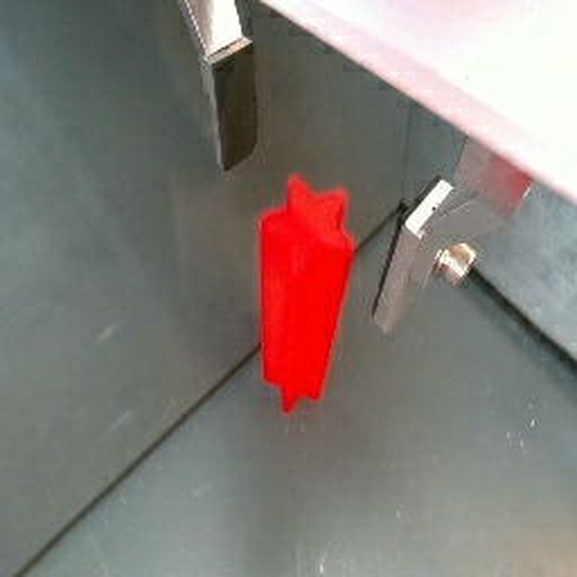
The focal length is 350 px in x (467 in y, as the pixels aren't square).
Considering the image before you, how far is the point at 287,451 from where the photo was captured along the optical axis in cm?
19.3

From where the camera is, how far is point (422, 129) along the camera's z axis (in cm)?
26.0

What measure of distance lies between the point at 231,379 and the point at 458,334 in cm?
14.8

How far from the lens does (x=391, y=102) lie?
254 millimetres

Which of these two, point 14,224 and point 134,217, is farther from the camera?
point 134,217

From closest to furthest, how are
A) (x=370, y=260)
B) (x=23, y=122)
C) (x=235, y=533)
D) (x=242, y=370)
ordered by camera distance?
(x=23, y=122)
(x=235, y=533)
(x=242, y=370)
(x=370, y=260)

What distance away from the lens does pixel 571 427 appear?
205 millimetres

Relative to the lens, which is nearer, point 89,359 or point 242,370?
point 89,359

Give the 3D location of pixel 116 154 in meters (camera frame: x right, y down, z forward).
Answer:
(-0.078, -0.048, 0.164)

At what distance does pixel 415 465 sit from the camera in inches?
7.56

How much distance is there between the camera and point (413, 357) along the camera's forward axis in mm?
222

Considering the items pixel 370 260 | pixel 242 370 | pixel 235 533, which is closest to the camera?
pixel 235 533

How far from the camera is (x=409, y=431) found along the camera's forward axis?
200 mm

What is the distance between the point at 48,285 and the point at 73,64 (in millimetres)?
74

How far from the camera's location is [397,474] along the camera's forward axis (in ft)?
0.622

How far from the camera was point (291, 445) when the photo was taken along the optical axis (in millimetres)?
195

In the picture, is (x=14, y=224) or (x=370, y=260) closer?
(x=14, y=224)

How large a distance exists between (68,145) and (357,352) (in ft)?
0.573

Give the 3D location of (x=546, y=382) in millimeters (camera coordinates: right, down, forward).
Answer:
(164, 42, 217)

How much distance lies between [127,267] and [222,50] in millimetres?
88

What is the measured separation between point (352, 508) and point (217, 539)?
6.9 cm

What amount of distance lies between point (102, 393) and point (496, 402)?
0.721 ft

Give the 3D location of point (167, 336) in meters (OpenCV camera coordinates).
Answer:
(-0.059, 0.018, 0.183)
